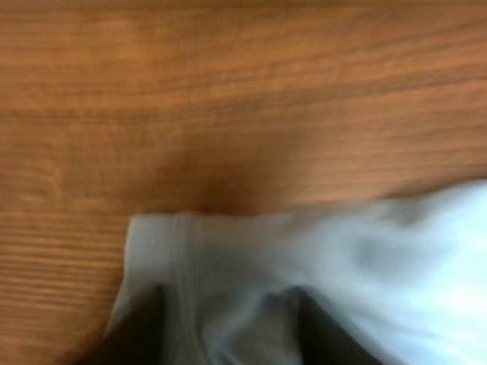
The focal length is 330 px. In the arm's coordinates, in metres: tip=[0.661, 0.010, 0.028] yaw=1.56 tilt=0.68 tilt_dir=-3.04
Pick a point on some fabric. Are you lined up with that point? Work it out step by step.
Fabric: pixel (427, 269)
Where the gripper would land if lowered vertically: (235, 293)
Error right in the image ≈ 0.061 m
Error up in the image ≈ 0.009 m
Image right, in the arm's axes = (cos(yaw), sin(yaw)) = (cos(1.56), sin(1.56)) = (0.011, 1.000)
Image up, in the arm's axes = (-sin(yaw), cos(yaw)) = (-1.000, 0.011)
Move = error right × image right + error up × image up = 0.061 × (0.011, 1.000) + 0.009 × (-1.000, 0.011) = (-0.008, 0.061) m
Goal = tip + move = (0.661, 0.010) + (-0.008, 0.061) = (0.653, 0.071) m
Length of the move = √((-0.008)² + 0.061²) = 0.062 m
Lined up (within 0.02 m)? 0.062 ≥ 0.02, so no
